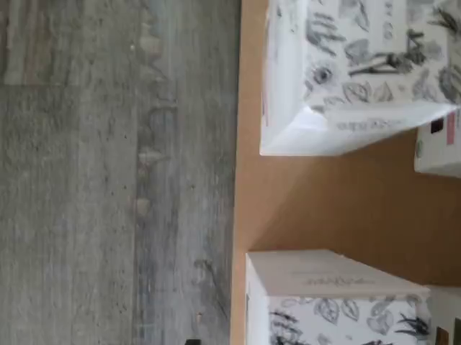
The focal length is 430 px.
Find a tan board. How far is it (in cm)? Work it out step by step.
Position in the image: (361, 205)
Endpoints: (236, 172), (436, 176)
Span in pixels = √((436 − 236)² + (176 − 172)²) = 200 px
Real span ≈ 16.1 cm
Distance = focal length × real span ÷ span in pixels = 430 × 16.1 ÷ 200 = 34.6 cm
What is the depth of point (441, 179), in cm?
35.1
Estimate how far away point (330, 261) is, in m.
0.26
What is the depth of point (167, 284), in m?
0.41
